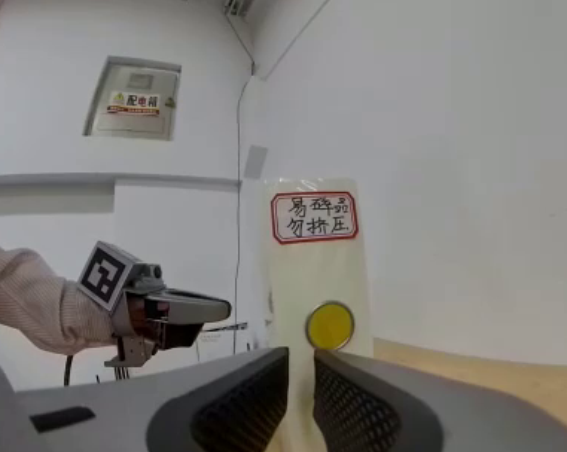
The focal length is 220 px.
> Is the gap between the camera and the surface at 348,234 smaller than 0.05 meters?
No.
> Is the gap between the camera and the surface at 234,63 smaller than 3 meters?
Yes.
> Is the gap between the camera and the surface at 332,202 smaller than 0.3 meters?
Yes.
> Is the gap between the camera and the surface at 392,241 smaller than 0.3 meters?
No.
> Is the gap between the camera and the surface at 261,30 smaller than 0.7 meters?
No.
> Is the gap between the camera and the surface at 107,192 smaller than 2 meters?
Yes.
